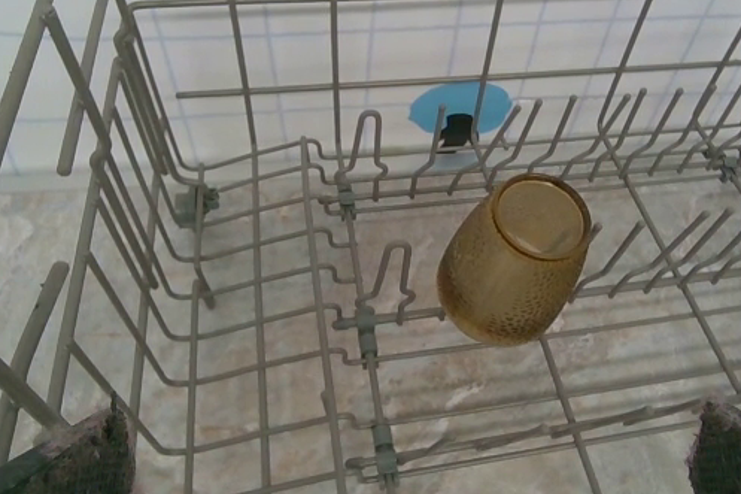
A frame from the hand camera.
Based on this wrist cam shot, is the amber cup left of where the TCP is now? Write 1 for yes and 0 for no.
0

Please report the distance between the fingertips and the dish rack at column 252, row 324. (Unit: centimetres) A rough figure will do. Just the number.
32

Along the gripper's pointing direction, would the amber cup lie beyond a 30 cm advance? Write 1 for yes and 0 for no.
0

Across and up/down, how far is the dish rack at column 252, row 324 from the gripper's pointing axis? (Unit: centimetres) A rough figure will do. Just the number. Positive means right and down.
[-11, 16]

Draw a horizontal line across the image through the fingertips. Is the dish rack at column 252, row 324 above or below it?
above

